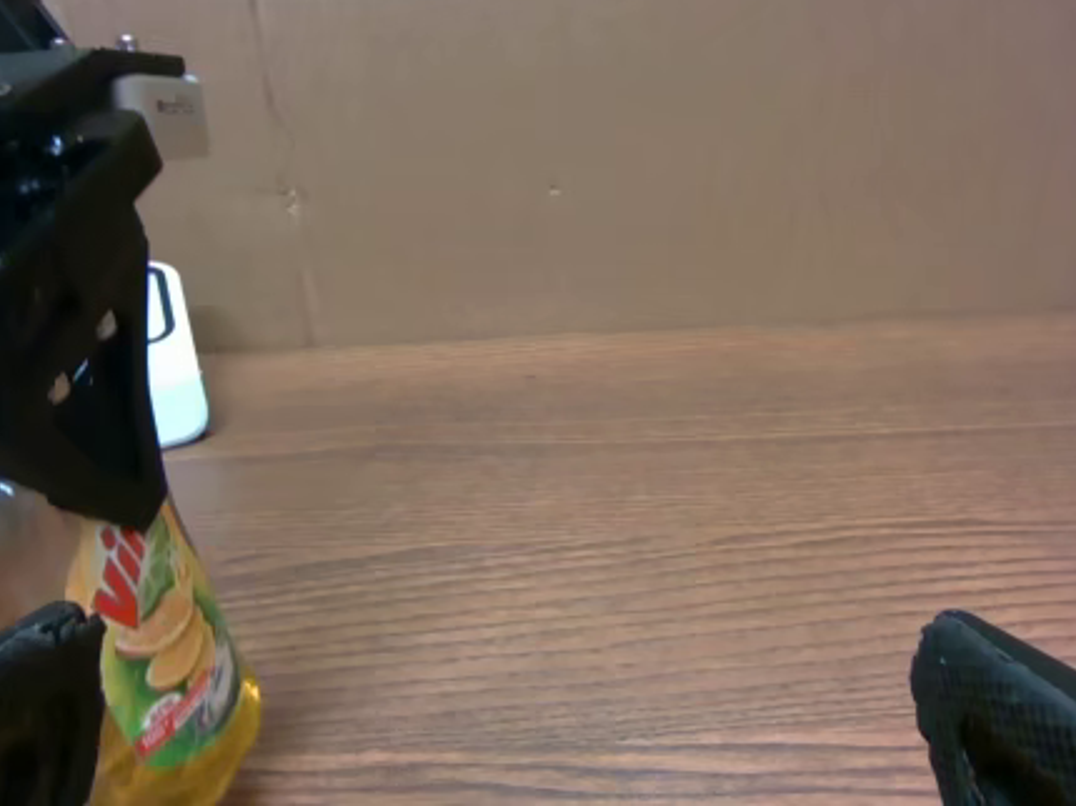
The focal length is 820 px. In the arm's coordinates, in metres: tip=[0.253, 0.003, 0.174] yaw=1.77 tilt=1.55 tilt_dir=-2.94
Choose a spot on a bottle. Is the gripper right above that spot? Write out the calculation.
Bottle: at (26, 554)
Spot straight below the gripper: below the image
Gap right in the image ≈ -0.126 m
Gap up in the image ≈ 0.085 m
Image right, in the arm's axes = (cos(yaw), sin(yaw)) = (cos(1.77), sin(1.77)) = (-0.198, 0.980)
Image up, in the arm's axes = (-sin(yaw), cos(yaw)) = (-0.980, -0.198)
Move = gap right * image right + gap up * image up = -0.126 * (-0.198, 0.980) + 0.085 * (-0.980, -0.198) = (-0.058, -0.140) m
Target = tip + move = (0.253, 0.003) + (-0.058, -0.140) = (0.195, -0.137) m
Length of the move = sqrt((-0.058)^2 + (-0.140)^2) = 0.152 m
Lined up (within 0.02 m)? 0.152 >= 0.02, so no
